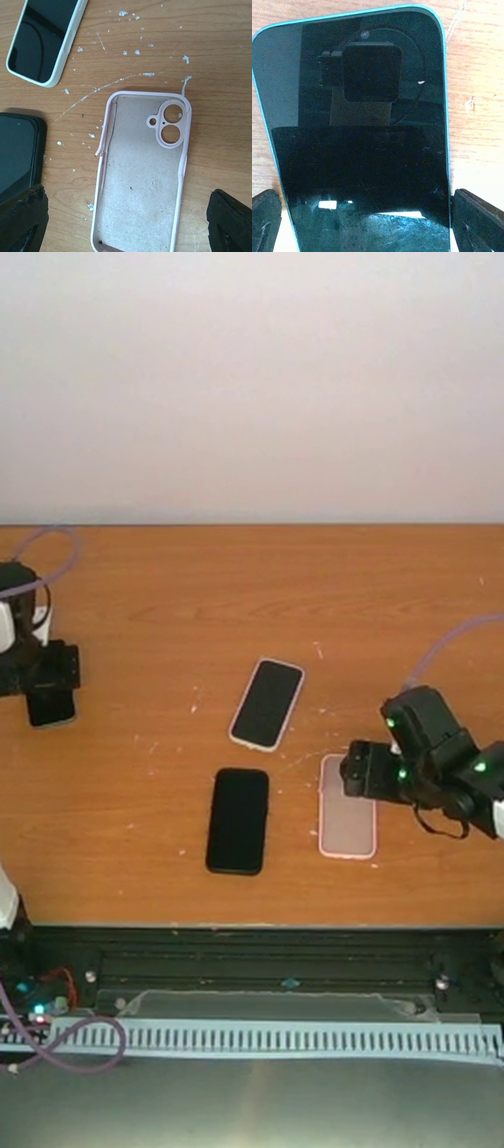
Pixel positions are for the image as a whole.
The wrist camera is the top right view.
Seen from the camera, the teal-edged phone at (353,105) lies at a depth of 3.2 in.
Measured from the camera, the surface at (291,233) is 3.9 in away.
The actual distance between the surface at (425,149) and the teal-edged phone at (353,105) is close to 1.4 in.
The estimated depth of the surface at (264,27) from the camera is 3.0 in.
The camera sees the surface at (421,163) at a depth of 3.5 in.
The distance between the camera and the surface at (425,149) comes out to 3.4 in.
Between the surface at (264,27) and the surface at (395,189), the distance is 3.3 in.
